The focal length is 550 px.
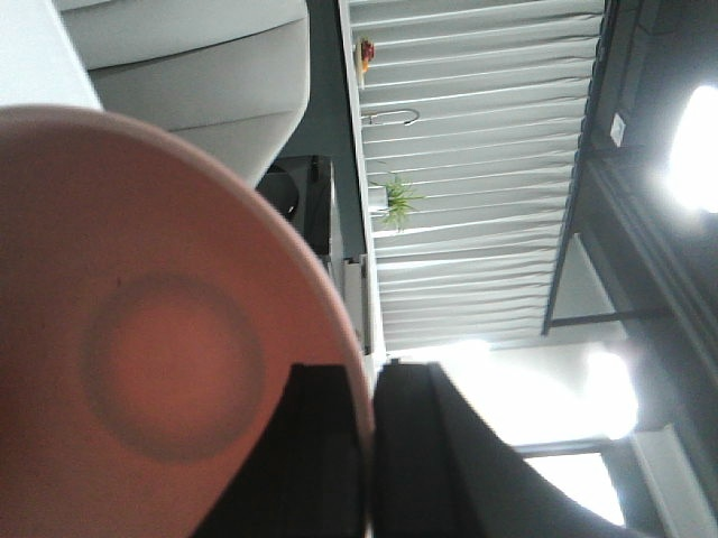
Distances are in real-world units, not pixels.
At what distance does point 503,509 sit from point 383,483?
0.018 metres

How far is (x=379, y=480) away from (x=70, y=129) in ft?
0.296

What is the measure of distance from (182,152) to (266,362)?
7.3 centimetres

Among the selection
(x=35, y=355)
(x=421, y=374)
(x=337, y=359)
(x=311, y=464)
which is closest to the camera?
(x=311, y=464)

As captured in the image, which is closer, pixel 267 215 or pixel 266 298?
pixel 267 215

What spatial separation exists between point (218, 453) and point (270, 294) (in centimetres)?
5.0

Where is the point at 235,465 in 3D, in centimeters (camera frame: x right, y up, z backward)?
(-3.4, -5.9, -15.5)

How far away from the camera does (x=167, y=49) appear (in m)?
0.940

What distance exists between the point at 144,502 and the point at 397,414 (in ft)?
0.319

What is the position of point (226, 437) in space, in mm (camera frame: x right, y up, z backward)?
(-37, -51, -157)

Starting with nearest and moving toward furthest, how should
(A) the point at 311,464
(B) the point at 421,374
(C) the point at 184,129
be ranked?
(A) the point at 311,464
(B) the point at 421,374
(C) the point at 184,129

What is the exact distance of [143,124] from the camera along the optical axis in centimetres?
10.4

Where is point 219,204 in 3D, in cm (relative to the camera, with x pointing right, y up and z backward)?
(-3.2, 1.2, -12.8)

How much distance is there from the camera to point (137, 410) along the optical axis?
0.526ft

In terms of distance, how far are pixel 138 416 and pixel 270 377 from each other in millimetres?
41

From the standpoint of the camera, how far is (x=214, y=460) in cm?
15.7

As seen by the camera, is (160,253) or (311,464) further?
(160,253)

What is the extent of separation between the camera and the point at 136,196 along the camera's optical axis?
0.437 feet

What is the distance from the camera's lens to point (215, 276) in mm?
150

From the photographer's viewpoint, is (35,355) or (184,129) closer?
(35,355)

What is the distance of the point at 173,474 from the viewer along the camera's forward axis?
0.156 metres

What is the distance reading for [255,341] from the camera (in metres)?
0.154

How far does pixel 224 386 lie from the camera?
0.158 m
